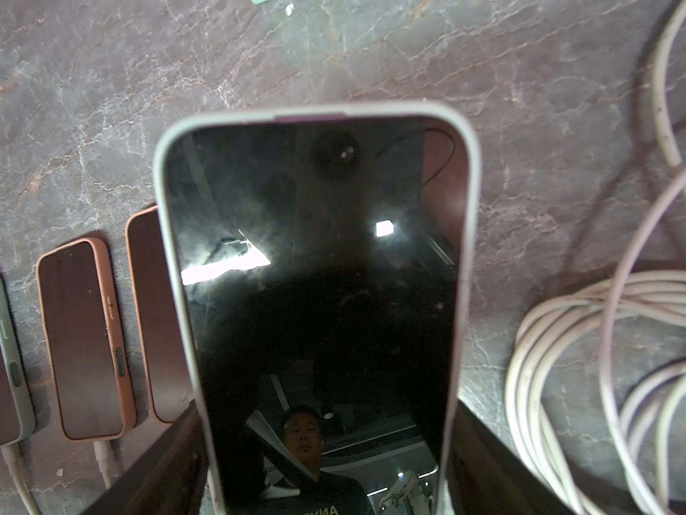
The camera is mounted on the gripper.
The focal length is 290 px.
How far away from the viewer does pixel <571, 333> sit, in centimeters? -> It's about 15.0 cm away.
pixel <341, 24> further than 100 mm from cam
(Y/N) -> Y.
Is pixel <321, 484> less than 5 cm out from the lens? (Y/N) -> N.
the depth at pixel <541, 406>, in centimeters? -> The camera is 15.5 cm from pixel <541, 406>.
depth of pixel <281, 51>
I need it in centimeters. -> Looks like 19.7 cm.
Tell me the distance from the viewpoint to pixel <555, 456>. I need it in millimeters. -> Close to 147 mm.
